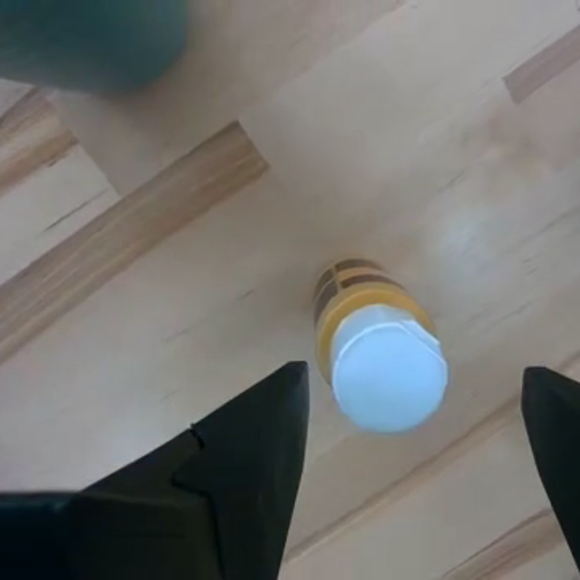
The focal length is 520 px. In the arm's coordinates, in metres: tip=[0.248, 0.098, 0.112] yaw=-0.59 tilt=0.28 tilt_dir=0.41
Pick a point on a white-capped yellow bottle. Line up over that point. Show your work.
White-capped yellow bottle: pixel (377, 350)
Where the gripper would land: (406, 372)
Gap right in the picture ≈ -0.006 m
Gap up in the picture ≈ 0.006 m
Picture right, in the arm's axes = (cos(yaw), sin(yaw)) = (cos(-0.59), sin(-0.59)) = (0.831, -0.556)
Picture up, in the arm's axes = (-sin(yaw), cos(yaw)) = (0.556, 0.831)
Move = gap right × picture right + gap up × picture up = -0.006 × (0.831, -0.556) + 0.006 × (0.556, 0.831) = (-0.002, 0.008) m
New position = tip + move = (0.248, 0.098) + (-0.002, 0.008) = (0.246, 0.106) m
Distance to move = √((-0.002)² + 0.008²) = 0.008 m
Lined up already (within 0.02 m)? 0.008 < 0.02, so yes
